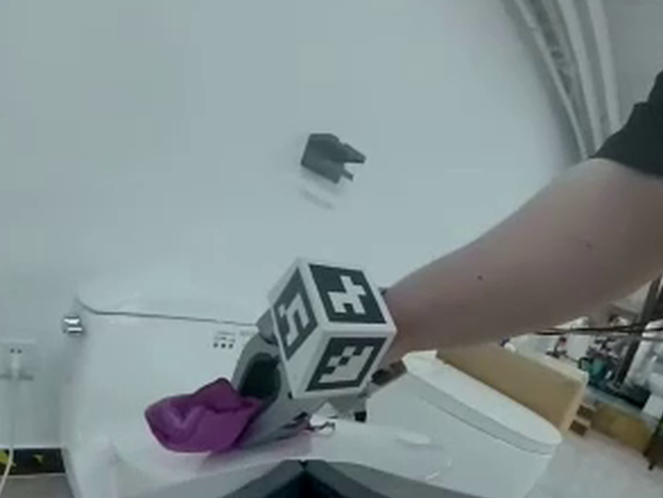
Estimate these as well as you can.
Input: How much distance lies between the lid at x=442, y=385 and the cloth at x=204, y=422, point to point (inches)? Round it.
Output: Approx. 40 in.
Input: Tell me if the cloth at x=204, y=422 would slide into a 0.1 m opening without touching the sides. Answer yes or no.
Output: Yes.
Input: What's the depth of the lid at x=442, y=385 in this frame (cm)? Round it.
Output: Approx. 111 cm.
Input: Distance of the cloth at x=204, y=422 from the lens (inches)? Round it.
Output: Approx. 11 in.
